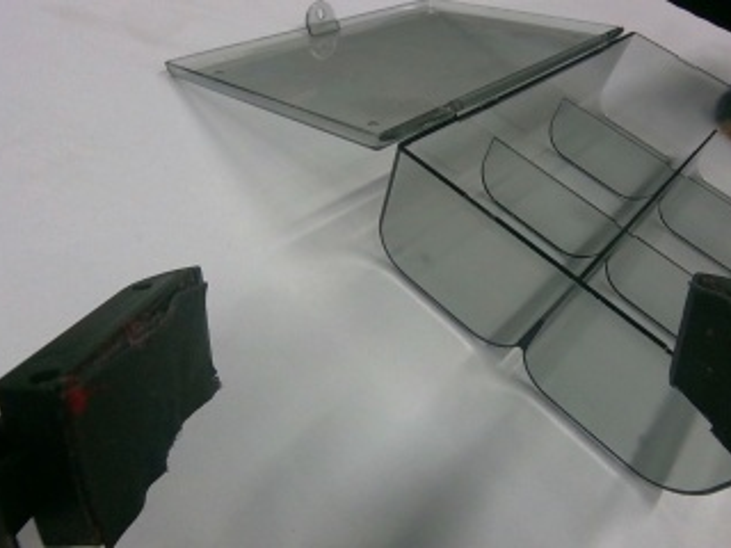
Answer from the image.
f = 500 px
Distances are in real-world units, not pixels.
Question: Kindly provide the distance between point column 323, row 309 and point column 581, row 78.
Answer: 162 mm

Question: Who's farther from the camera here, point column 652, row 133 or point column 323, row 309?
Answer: point column 652, row 133

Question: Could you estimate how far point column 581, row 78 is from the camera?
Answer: 218 mm

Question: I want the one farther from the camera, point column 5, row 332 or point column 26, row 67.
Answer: point column 26, row 67

